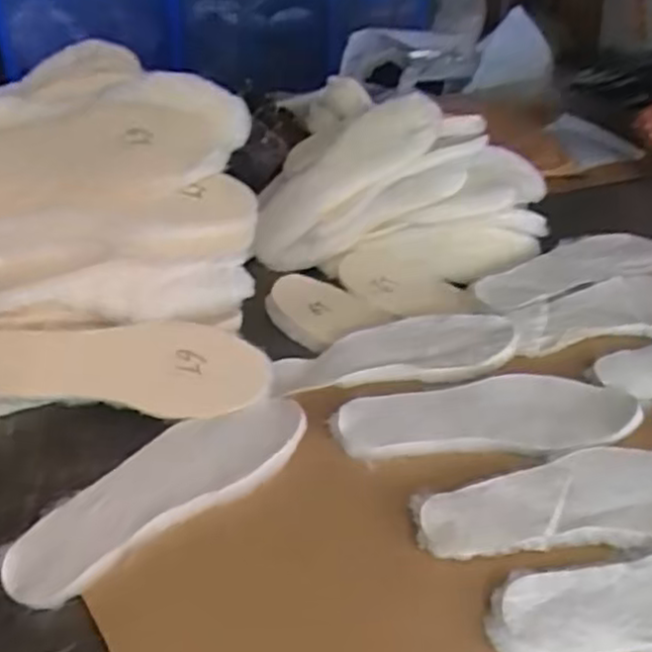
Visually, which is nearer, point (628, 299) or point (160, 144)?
point (160, 144)

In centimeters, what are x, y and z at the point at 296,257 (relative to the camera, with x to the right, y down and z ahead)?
(-3.8, -8.6, 91.8)

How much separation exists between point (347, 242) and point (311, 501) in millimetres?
399

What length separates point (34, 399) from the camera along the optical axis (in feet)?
2.262

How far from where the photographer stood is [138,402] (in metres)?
0.696

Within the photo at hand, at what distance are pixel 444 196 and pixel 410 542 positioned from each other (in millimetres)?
486

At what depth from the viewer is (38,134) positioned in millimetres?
714

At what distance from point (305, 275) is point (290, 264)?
38mm

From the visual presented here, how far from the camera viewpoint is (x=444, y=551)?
1.880ft

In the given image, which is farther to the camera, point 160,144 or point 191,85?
point 191,85

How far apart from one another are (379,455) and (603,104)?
1021 millimetres

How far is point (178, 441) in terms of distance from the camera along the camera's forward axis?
2.141 feet

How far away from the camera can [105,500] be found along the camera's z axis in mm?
600

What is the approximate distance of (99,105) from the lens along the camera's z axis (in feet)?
2.404

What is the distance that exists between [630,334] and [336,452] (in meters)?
0.363

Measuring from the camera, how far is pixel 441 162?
0.922 meters

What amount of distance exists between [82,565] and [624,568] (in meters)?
0.421

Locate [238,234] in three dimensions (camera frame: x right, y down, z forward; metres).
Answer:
(-0.088, -0.092, 0.734)

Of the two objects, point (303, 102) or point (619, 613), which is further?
point (303, 102)

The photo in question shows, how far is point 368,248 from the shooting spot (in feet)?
3.110

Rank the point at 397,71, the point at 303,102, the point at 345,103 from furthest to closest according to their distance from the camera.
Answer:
1. the point at 397,71
2. the point at 303,102
3. the point at 345,103

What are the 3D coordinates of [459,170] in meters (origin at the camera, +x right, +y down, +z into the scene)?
(0.171, -0.199, 0.932)

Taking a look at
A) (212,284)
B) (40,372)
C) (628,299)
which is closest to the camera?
(40,372)
